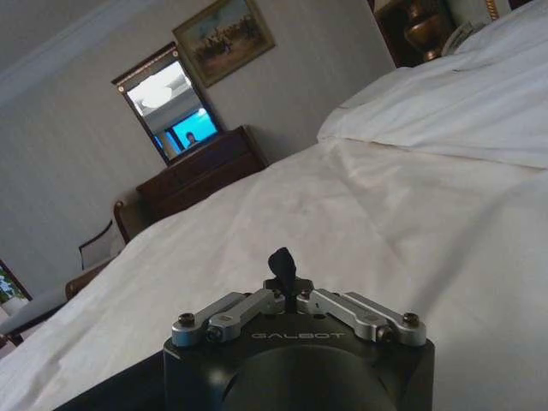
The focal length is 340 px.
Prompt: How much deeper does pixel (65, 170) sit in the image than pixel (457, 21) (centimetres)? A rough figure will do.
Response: 156 cm

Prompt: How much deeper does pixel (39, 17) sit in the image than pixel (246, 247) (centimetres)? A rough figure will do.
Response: 222 cm

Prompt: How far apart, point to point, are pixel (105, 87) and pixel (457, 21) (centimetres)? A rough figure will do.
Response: 311 cm

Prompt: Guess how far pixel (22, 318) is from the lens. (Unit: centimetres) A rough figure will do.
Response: 321 cm

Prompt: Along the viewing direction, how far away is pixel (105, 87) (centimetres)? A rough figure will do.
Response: 337 cm

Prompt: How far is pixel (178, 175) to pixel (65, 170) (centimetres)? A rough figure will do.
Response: 147 cm

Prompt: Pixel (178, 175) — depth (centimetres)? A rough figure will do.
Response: 308 cm

